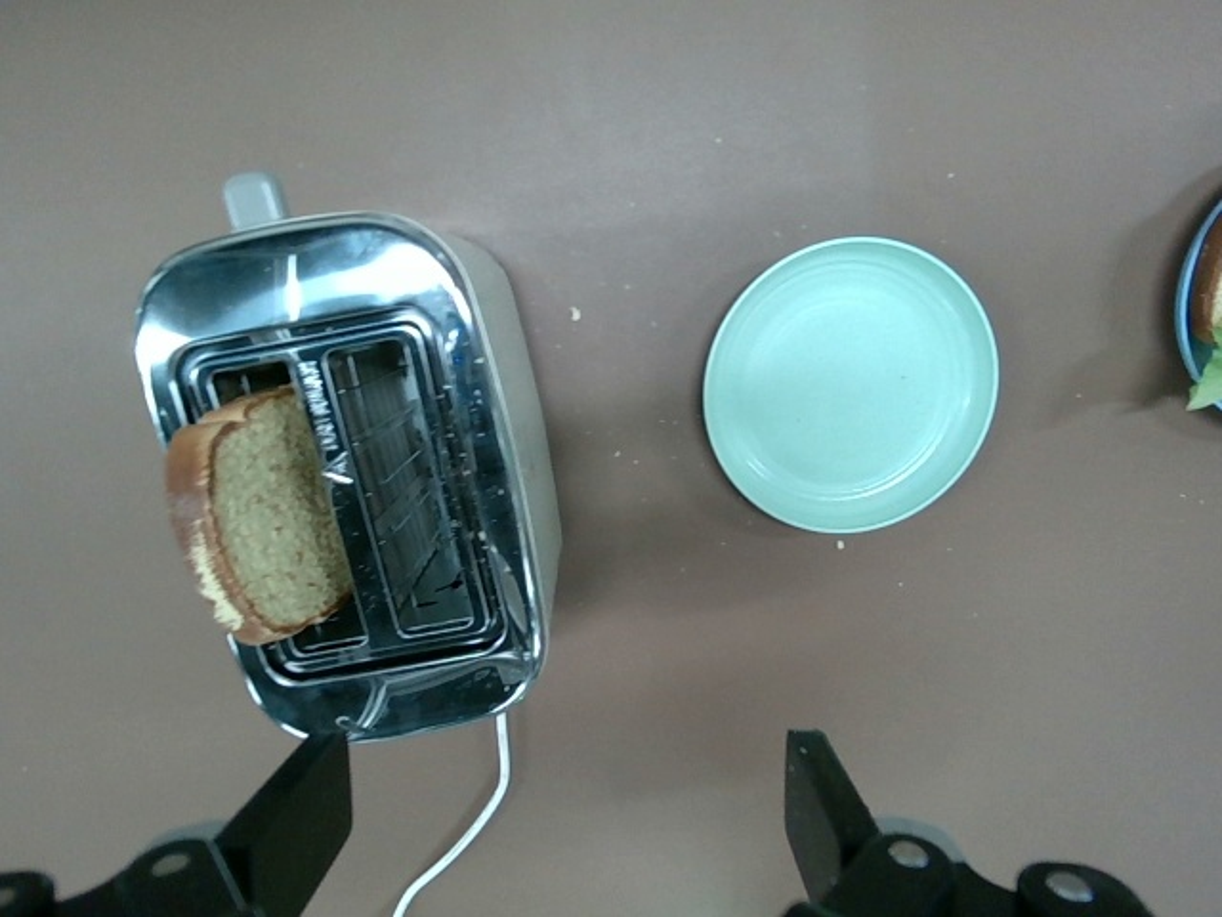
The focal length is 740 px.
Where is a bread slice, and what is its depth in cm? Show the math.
Location: (256, 530)
Edge pixels: (222, 406), (286, 634)
Size in pixels = √((286 − 222)² + (634 − 406)²) = 237 px
Real size ≈ 10.1 cm
Distance from the camera = focal length × real size / size in pixels = 740 × 10.1 / 237 = 31.5 cm
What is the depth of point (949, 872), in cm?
10.0
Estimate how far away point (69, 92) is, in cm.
45.8
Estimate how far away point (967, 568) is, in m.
0.554
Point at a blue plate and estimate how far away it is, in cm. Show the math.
Location: (850, 373)
Edge pixels: (743, 493), (959, 277)
Size in pixels = √((959 − 743)² + (493 − 277)²) = 305 px
Real size ≈ 19.9 cm
Distance from the camera = focal length × real size / size in pixels = 740 × 19.9 / 305 = 48.3 cm
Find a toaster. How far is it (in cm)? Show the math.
Location: (384, 316)
Edge pixels: (297, 218), (424, 728)
Size in pixels = √((424 − 297)² + (728 − 218)²) = 526 px
Real size ≈ 24.4 cm
Distance from the camera = focal length × real size / size in pixels = 740 × 24.4 / 526 = 34.3 cm
